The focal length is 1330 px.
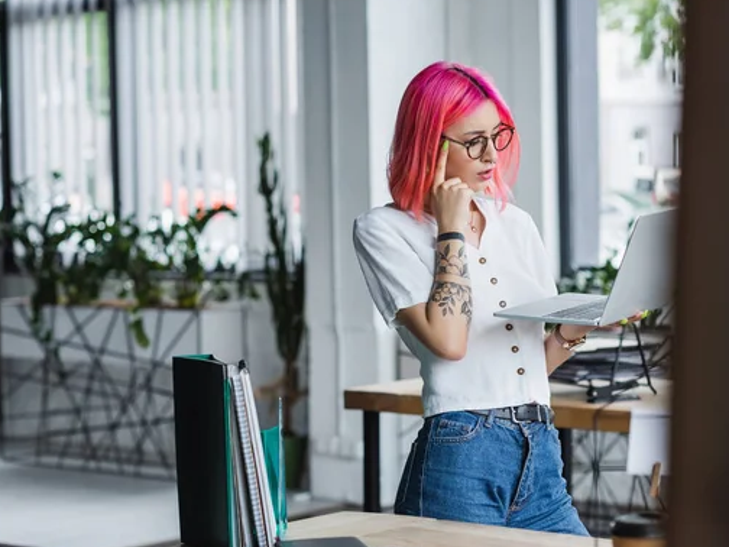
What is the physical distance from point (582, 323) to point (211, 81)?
5302mm

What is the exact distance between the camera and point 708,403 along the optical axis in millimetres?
369

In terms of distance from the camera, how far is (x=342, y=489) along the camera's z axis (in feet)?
19.6

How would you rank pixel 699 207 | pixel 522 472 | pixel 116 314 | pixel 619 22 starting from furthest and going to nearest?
pixel 116 314
pixel 619 22
pixel 522 472
pixel 699 207

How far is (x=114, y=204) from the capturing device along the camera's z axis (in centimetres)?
757

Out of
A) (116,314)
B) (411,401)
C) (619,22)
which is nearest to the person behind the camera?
(411,401)

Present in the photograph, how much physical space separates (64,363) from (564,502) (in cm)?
598

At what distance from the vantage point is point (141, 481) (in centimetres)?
663

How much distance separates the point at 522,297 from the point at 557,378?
1.46 m

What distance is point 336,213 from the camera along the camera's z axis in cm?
598

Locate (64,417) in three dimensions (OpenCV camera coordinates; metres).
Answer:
(-1.76, 0.85, 7.81)

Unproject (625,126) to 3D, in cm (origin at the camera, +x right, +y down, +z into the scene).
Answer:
(113, -64, 576)

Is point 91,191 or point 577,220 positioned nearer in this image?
point 577,220

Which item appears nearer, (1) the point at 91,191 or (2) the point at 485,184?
(2) the point at 485,184

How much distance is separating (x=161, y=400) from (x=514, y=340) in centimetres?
546

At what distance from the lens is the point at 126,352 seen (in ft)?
22.3

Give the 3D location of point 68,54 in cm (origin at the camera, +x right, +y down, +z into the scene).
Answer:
(-172, -128, 775)

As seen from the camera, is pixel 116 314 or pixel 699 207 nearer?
pixel 699 207

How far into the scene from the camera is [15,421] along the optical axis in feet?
26.2

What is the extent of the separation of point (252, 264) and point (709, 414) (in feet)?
21.7

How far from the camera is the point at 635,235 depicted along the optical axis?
2234 mm

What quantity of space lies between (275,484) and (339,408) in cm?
418

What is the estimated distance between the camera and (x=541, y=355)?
2149mm
